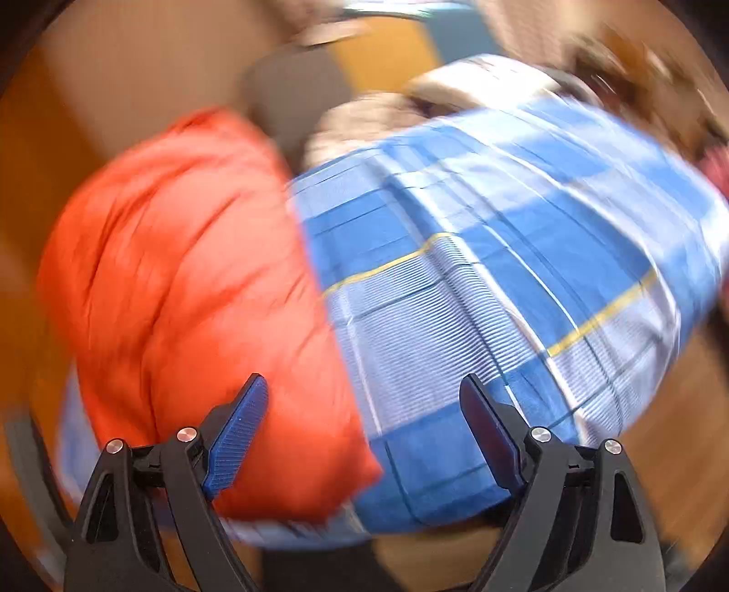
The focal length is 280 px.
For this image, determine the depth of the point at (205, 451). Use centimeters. 6.6 cm.
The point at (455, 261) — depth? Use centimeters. 26.4 cm.
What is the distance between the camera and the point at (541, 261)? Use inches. 8.8 in.
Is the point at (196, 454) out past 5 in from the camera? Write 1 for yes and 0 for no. 0
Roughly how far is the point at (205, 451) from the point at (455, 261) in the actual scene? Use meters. 0.254 m.
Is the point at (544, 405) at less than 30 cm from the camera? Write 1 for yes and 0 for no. 1
